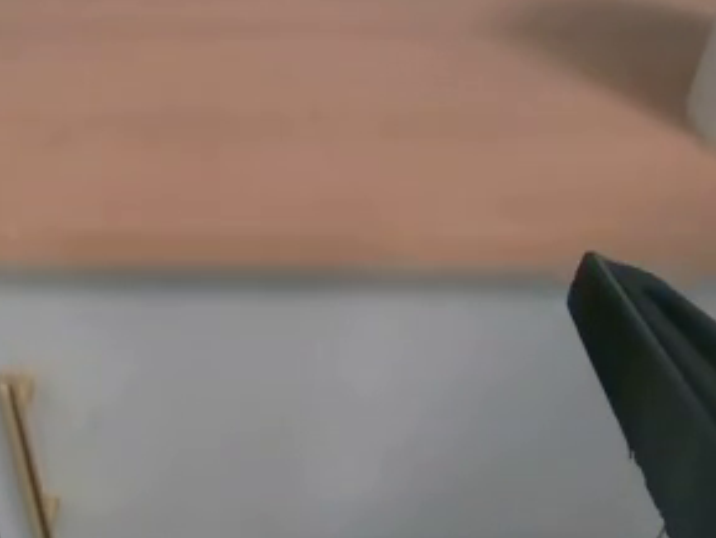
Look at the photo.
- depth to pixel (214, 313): 36 cm.
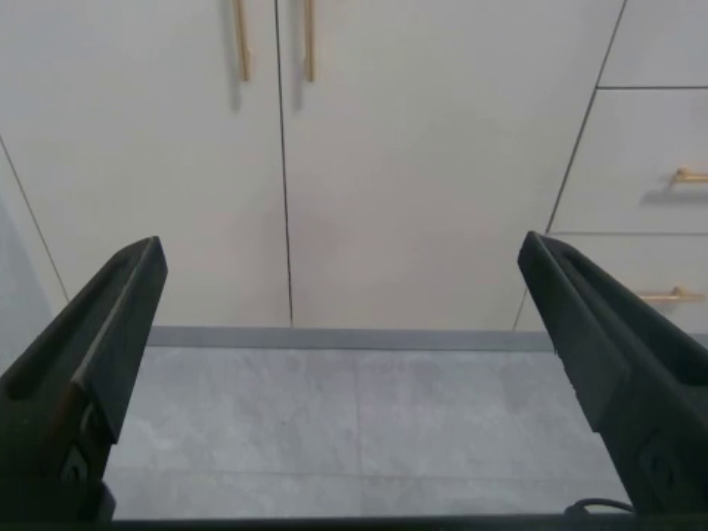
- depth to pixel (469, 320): 94 cm.
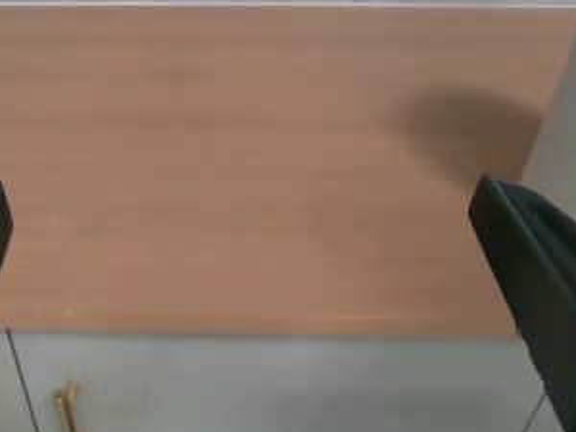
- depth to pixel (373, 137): 62 cm.
